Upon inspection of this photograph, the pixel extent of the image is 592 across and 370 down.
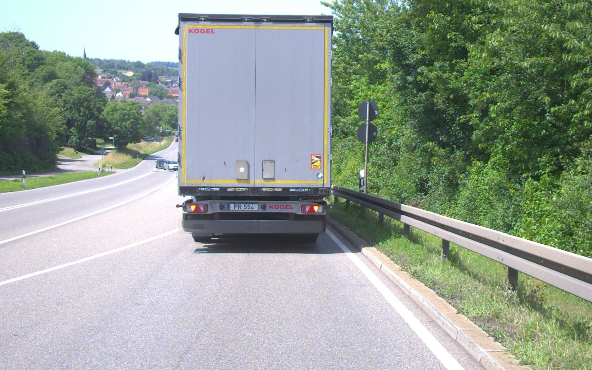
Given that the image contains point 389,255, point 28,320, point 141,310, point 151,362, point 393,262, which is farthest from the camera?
point 389,255

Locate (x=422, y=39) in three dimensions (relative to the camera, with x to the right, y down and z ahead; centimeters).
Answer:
(357, -392, 2944)

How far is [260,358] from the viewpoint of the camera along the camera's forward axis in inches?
325

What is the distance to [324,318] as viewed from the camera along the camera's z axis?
1038 centimetres

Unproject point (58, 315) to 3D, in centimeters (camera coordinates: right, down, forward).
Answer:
(-234, 133, 1050)

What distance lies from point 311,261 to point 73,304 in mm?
6074

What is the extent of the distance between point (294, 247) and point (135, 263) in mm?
4105

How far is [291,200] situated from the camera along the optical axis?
831 inches

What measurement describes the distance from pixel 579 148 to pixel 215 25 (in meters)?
7.11

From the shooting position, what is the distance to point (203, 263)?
1603 centimetres

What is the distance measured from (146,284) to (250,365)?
5.25m

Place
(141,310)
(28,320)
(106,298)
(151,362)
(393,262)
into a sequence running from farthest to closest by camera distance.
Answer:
(393,262) > (106,298) > (141,310) > (28,320) > (151,362)

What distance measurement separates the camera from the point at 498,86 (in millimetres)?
20511

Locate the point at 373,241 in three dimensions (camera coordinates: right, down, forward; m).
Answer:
(1.45, 1.10, 19.24)

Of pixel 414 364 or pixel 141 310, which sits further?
pixel 141 310

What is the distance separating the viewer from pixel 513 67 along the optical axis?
64.0 feet

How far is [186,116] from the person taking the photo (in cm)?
1722

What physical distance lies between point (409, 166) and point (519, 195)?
42.8 ft

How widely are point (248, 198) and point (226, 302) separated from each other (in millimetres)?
9221

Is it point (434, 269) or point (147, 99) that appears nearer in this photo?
point (434, 269)

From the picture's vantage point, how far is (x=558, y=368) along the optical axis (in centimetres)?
729

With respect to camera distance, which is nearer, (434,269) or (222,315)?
(222,315)

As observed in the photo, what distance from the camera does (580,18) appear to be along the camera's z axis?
17.5 metres
